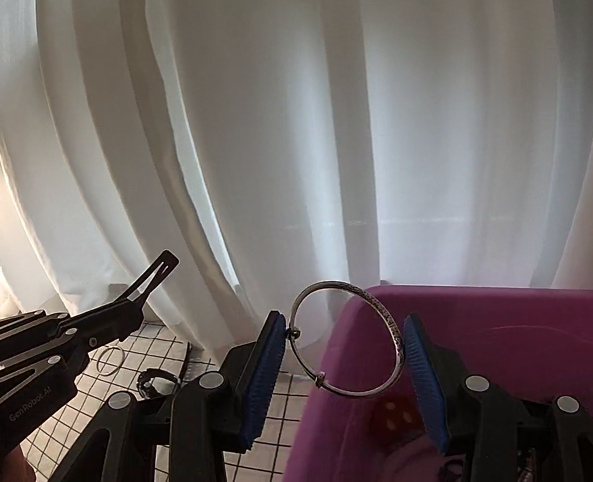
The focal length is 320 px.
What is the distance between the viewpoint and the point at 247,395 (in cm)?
7.5

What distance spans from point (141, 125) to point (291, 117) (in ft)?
0.50

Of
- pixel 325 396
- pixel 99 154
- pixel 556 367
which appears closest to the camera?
pixel 325 396

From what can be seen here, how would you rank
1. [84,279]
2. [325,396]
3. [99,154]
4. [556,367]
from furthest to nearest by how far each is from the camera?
[84,279]
[99,154]
[556,367]
[325,396]

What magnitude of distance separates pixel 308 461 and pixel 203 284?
0.25m

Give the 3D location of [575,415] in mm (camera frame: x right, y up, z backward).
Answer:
(66, -43, -45)

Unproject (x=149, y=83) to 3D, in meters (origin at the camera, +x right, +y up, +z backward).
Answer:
(-0.148, 0.151, -0.257)

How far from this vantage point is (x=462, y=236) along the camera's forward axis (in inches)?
12.39

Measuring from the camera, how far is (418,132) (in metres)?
0.28

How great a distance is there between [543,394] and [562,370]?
0.05 metres

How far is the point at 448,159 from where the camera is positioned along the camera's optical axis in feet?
0.91

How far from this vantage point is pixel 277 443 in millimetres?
347

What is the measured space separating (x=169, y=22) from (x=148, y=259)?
10.29 inches

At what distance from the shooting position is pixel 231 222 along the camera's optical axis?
30.5cm

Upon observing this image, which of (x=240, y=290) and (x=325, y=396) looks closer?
(x=325, y=396)

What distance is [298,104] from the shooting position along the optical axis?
0.906 feet

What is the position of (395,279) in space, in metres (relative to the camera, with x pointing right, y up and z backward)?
(0.120, -0.047, -0.370)

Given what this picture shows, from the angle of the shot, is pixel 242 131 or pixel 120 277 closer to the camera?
pixel 242 131

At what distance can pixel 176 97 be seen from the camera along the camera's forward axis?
26.1cm

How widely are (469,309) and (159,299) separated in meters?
0.41

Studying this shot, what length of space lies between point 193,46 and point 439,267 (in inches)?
13.74

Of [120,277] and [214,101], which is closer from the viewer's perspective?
[214,101]

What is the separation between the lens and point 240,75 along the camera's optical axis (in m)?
0.24
